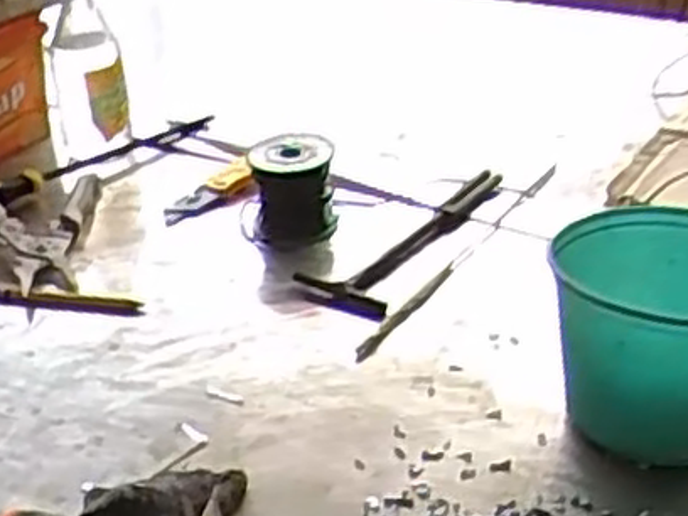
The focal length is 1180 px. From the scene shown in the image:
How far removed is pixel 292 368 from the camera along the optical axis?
0.79 meters

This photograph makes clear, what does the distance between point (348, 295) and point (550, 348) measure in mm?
158

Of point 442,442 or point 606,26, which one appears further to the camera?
point 606,26

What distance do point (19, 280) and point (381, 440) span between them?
0.34 meters

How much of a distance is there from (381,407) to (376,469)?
6.1 cm

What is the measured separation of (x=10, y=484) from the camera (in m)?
0.69

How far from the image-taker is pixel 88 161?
1.09 meters

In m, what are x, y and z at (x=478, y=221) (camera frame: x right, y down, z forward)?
(0.109, -0.030, 0.969)

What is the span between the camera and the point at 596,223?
0.73 meters

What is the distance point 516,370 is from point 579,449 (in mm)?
87

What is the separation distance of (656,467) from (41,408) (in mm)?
381

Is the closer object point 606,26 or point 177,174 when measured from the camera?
point 177,174

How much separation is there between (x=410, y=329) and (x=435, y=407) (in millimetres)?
89

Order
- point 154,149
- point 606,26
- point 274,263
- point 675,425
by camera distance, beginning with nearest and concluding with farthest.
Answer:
point 675,425
point 274,263
point 154,149
point 606,26

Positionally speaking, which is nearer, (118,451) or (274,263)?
(118,451)

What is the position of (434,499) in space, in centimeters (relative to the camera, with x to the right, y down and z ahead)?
(5.0, 13.5, 66.5)

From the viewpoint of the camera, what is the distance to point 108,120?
3.507ft

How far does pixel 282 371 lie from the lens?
794mm

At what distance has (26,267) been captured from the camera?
2.943 ft

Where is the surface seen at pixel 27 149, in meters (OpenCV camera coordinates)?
(-0.313, -0.108, 1.147)

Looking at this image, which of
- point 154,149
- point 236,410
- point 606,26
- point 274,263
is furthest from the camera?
point 606,26

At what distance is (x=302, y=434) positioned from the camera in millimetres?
729

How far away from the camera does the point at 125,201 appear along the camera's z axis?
1.05 m
